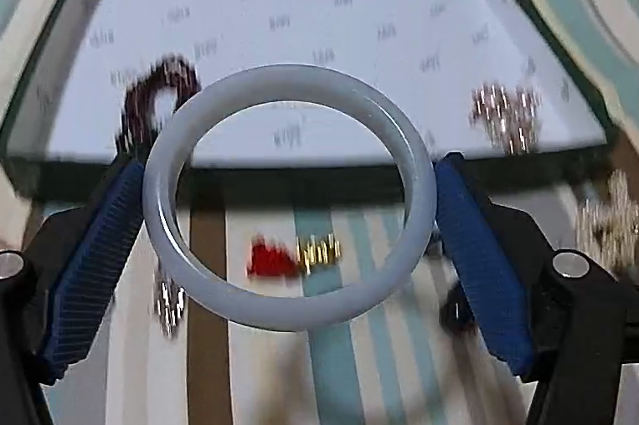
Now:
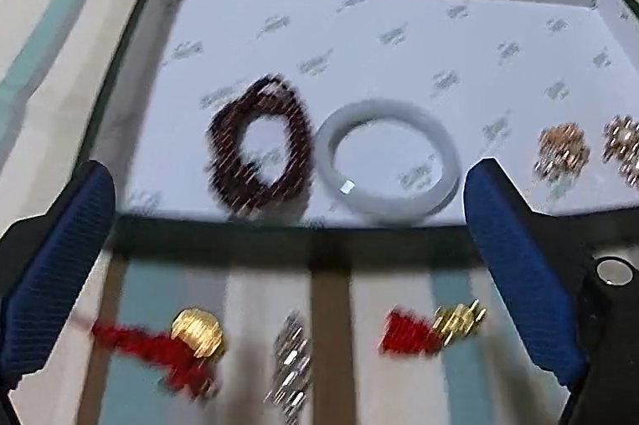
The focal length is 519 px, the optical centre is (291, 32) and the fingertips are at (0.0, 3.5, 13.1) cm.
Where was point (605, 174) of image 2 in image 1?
[471, 133]
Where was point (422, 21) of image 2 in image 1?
[310, 8]
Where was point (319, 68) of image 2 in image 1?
[214, 50]
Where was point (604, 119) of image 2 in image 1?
[473, 86]
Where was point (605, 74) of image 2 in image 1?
[481, 49]
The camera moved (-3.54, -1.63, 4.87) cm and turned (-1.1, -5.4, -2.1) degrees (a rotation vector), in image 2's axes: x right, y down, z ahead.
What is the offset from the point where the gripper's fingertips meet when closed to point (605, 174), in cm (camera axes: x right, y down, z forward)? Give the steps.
Match in image 1: (471, 133)
Lens distortion: too large to triangulate
Depth ≈ 23.2 cm
Right of the camera ≈ 16.7 cm
Down from the camera ≈ 7.6 cm
From the fingertips = (right, down, depth) - fingertips = (16.7, 7.6, 23.2) - (0.0, 3.5, 13.1) = (16.7, 4.1, 10.1) cm
Between the fingers? no
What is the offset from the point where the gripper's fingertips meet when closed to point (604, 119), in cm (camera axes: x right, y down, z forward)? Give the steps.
Match in image 1: (473, 86)
Lens distortion: too large to triangulate
Depth ≈ 26.5 cm
Right of the camera ≈ 18.7 cm
Down from the camera ≈ 5.2 cm
From the fingertips = (right, down, depth) - fingertips = (18.7, 5.2, 26.5) - (0.0, 3.5, 13.1) = (18.7, 1.7, 13.4) cm
Between the fingers? no
